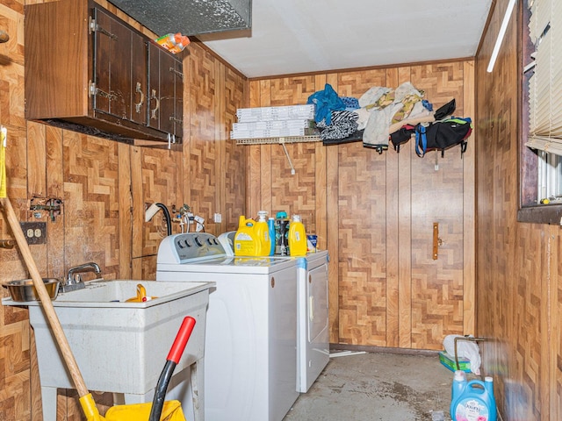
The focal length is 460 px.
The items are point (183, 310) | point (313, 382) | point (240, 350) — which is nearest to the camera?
point (183, 310)

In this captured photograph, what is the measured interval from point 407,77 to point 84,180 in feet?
9.75

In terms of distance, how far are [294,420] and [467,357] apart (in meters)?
1.59

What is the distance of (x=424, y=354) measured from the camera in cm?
412

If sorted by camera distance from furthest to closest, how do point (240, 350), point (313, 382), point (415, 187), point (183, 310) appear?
point (415, 187), point (313, 382), point (240, 350), point (183, 310)

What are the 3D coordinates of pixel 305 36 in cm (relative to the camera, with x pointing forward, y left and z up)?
(352, -18, 133)

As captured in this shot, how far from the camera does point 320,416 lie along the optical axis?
293 cm

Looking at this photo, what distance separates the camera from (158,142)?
9.58 feet

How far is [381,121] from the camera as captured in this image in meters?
3.93

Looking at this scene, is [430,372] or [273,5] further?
[430,372]

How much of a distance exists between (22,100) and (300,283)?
78.9 inches

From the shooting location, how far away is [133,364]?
1.78m

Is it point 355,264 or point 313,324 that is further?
point 355,264

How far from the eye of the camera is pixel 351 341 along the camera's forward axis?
4.32 metres

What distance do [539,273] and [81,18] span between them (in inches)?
87.3

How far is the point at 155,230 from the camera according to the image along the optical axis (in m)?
3.06

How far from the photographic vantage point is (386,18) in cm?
321

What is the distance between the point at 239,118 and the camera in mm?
4258

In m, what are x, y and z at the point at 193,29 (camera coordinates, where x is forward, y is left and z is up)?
(2.89, 0.55, 1.13)

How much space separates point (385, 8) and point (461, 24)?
665 millimetres

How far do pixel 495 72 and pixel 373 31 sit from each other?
965 millimetres

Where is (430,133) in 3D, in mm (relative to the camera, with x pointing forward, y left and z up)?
(3873, -1256, 645)
